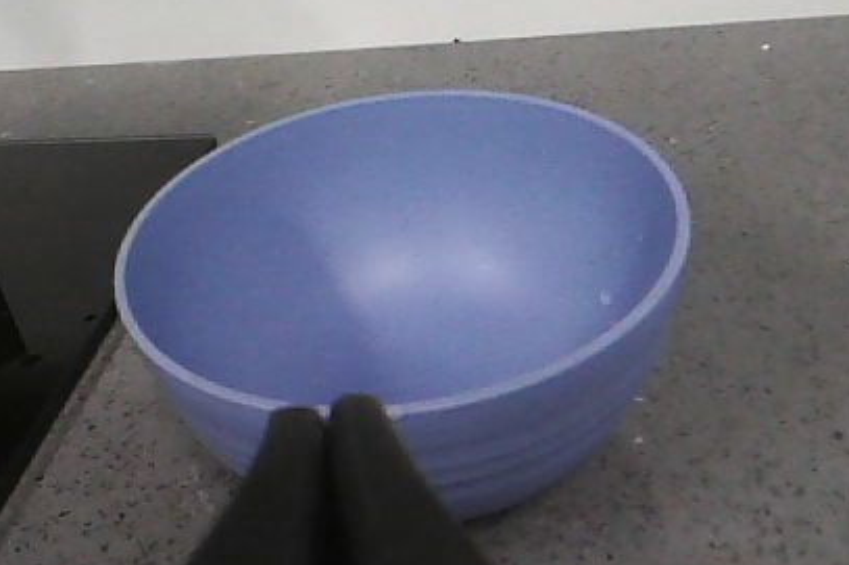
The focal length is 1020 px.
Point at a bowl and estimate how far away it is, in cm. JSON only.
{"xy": [462, 257], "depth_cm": 33.4}
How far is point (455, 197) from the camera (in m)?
0.332
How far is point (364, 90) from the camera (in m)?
0.509
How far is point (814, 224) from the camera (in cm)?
35.7
